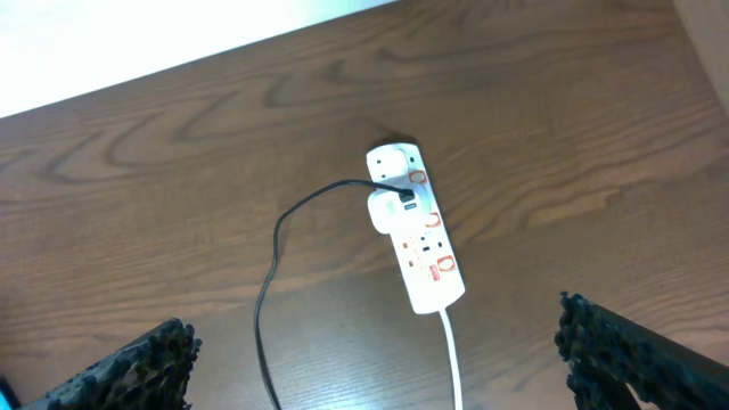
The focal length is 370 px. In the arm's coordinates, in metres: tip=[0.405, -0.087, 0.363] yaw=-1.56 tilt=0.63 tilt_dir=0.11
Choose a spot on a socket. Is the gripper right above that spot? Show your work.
Socket: at (416, 228)
Spot straight below the gripper: (383, 290)
Error right in the image ≈ 0.040 m
Error up in the image ≈ 0.074 m
Image right, in the arm's axes = (cos(yaw), sin(yaw)) = (cos(-1.56), sin(-1.56)) = (0.011, -1.000)
Image up, in the arm's axes = (-sin(yaw), cos(yaw)) = (1.000, 0.011)
Move = error right × image right + error up × image up = 0.040 × (0.011, -1.000) + 0.074 × (1.000, 0.011) = (0.074, -0.039) m
Target = tip + move = (0.405, -0.087) + (0.074, -0.039) = (0.479, -0.126) m
Distance to move = √(0.074² + (-0.039)²) = 0.084 m
Lined up (within 0.02 m)? 0.084 ≥ 0.02, so no
